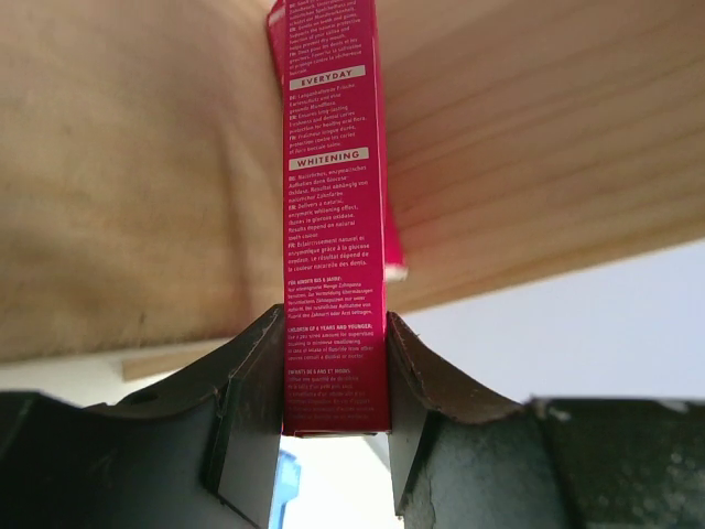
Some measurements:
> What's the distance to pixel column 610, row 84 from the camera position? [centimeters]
19 cm
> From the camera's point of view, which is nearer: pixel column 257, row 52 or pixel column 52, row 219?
Pixel column 52, row 219
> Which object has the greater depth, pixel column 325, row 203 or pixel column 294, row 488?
Pixel column 294, row 488
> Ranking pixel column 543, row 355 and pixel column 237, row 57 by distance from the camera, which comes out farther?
Pixel column 543, row 355
